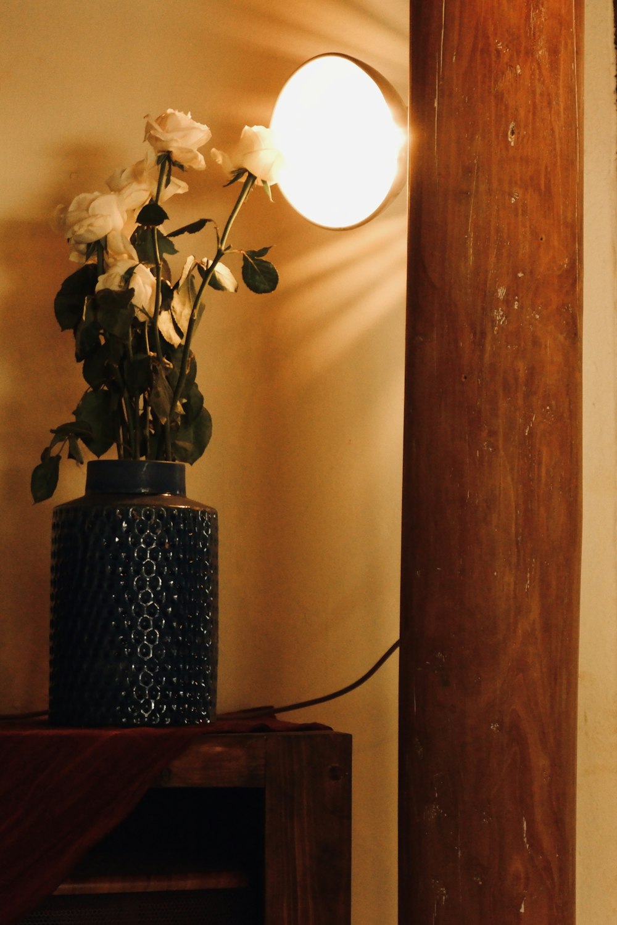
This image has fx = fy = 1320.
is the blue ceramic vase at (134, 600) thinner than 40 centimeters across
Yes
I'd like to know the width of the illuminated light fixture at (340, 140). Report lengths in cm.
21.0 centimeters or so.
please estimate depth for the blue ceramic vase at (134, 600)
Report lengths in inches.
Roughly 51.7 inches.
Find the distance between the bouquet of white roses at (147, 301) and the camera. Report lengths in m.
Close to 1.381 meters.
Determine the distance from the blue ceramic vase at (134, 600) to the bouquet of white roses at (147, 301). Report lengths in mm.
Around 315 millimeters, point to point.
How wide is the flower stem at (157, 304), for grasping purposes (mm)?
The flower stem at (157, 304): about 6 millimeters.
